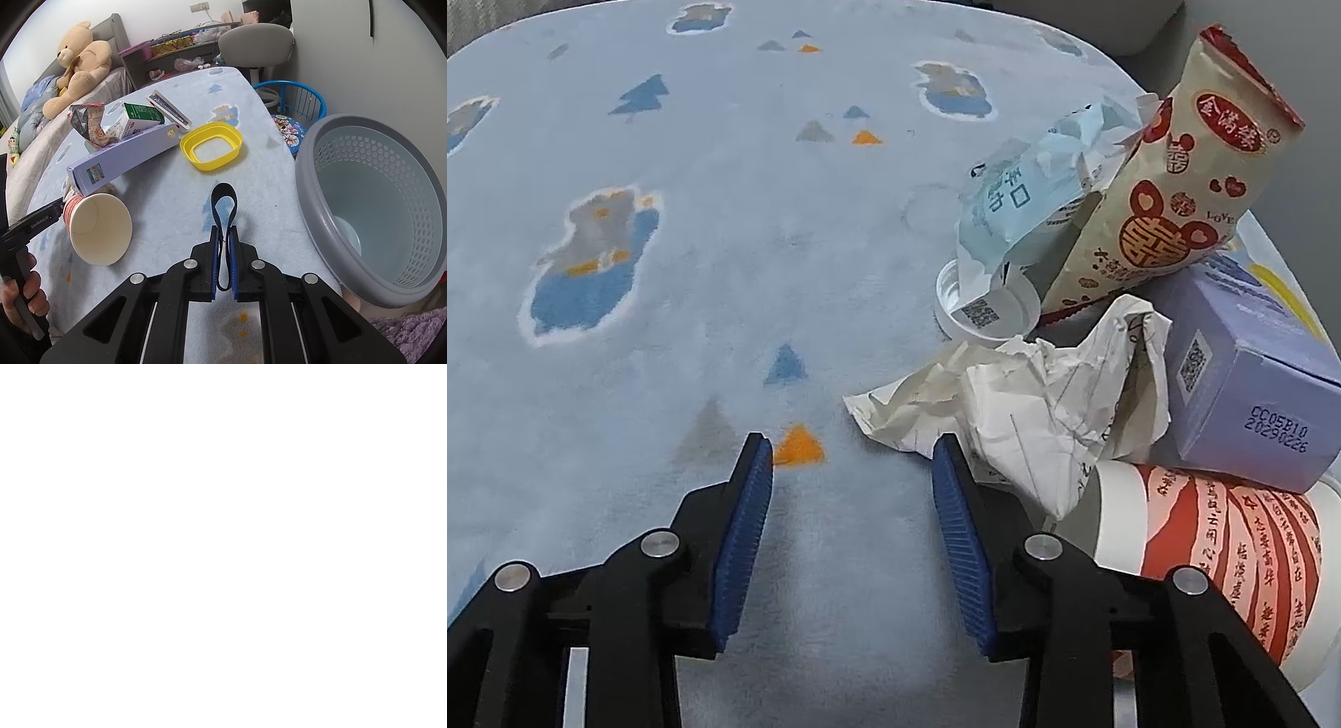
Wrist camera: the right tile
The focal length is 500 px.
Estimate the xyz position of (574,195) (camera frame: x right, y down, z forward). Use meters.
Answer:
(-0.147, -0.077, 0.188)

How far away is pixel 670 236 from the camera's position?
18.2cm

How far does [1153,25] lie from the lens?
0.64 meters

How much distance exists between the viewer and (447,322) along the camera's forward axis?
139mm

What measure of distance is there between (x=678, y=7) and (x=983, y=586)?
490 millimetres

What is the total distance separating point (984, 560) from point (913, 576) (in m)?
0.06

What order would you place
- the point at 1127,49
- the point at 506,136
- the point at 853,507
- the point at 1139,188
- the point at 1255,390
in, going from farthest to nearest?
1. the point at 1127,49
2. the point at 506,136
3. the point at 853,507
4. the point at 1139,188
5. the point at 1255,390

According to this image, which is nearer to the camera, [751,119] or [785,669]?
[785,669]

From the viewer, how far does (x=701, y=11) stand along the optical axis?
1.088ft

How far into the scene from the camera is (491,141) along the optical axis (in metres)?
0.20

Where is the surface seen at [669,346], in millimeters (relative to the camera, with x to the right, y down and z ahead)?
(-75, -5, 155)

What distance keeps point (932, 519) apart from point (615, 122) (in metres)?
0.26

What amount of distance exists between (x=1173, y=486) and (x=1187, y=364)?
0.03m

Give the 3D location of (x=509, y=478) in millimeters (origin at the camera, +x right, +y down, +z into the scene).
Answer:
(-118, 37, 118)

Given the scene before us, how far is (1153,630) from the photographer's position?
0.07m

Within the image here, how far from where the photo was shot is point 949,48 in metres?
0.34

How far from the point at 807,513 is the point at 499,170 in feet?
0.79

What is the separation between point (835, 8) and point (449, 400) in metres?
0.42

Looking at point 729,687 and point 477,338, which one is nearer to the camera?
point 729,687

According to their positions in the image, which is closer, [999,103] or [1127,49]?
[999,103]

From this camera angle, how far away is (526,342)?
5.67 inches

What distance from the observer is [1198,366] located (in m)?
0.10

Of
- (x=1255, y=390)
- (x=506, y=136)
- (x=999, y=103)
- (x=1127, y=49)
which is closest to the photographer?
(x=1255, y=390)
